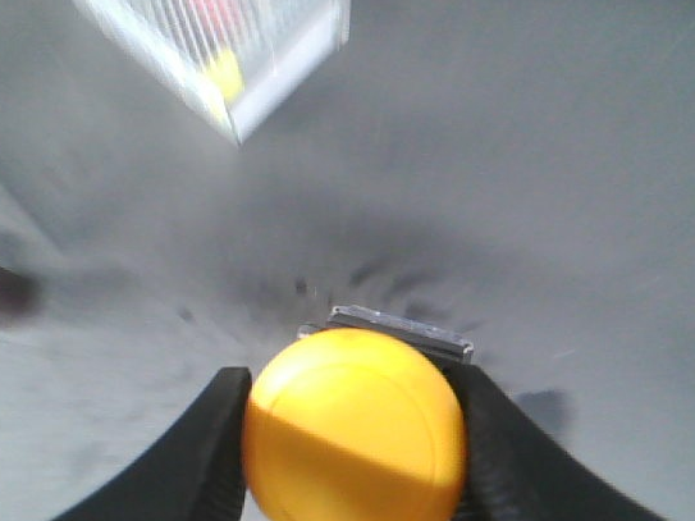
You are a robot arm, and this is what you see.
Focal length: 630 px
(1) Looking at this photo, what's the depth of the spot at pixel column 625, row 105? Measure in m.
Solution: I'd say 0.369 meters.
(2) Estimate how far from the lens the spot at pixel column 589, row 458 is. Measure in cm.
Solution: I'd say 31.9 centimeters.
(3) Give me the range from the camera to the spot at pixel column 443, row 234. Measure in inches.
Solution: Somewhere near 13.6 inches.
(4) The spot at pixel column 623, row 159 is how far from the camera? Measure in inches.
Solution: It's roughly 14.2 inches from the lens.
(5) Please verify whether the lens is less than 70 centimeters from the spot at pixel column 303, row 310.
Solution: Yep
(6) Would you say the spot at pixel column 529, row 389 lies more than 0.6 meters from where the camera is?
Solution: Nope
